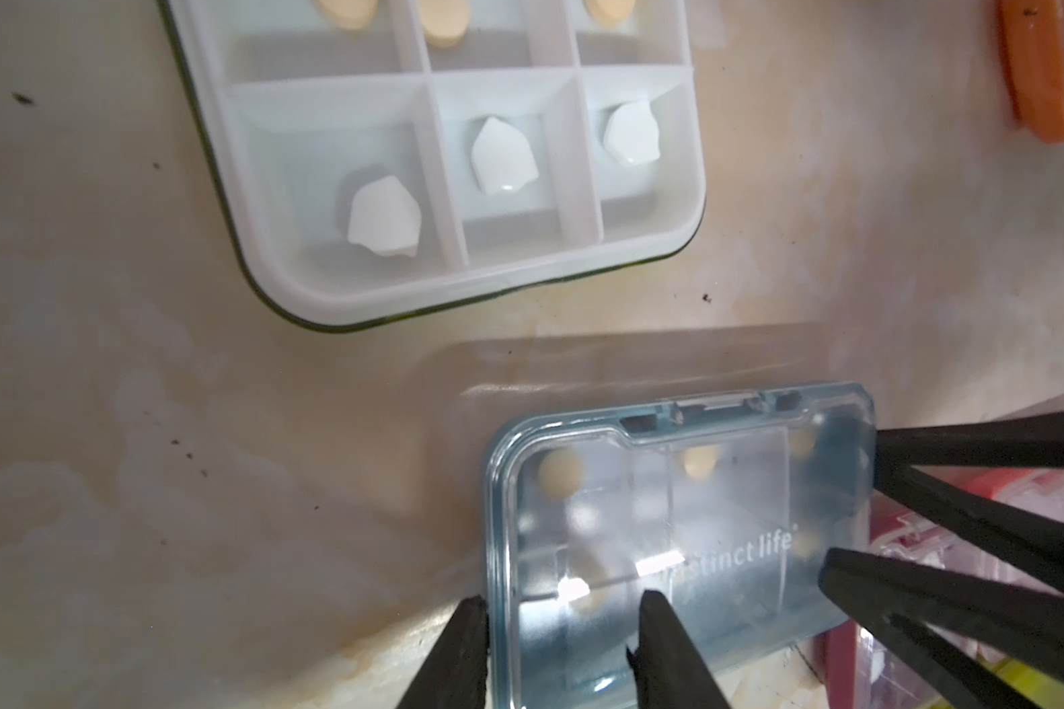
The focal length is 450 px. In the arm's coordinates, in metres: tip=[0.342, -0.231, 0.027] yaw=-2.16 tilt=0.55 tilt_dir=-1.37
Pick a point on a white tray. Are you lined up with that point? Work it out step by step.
White tray: pixel (329, 107)
Where the gripper would land: (549, 624)
Offset right in the image ≈ -0.039 m
Offset up in the image ≈ 0.093 m
Image right, in the arm's axes = (cos(yaw), sin(yaw)) = (cos(-2.16), sin(-2.16)) = (-0.556, -0.831)
Image up, in the arm's axes = (-sin(yaw), cos(yaw)) = (0.831, -0.556)
Move = offset right · image right + offset up · image up = -0.039 · (-0.556, -0.831) + 0.093 · (0.831, -0.556) = (0.099, -0.019) m
Target = tip + move = (0.342, -0.231) + (0.099, -0.019) = (0.441, -0.250) m
Distance to move = √(0.099² + (-0.019)²) = 0.101 m
Lined up (within 0.02 m)? 0.101 ≥ 0.02, so no
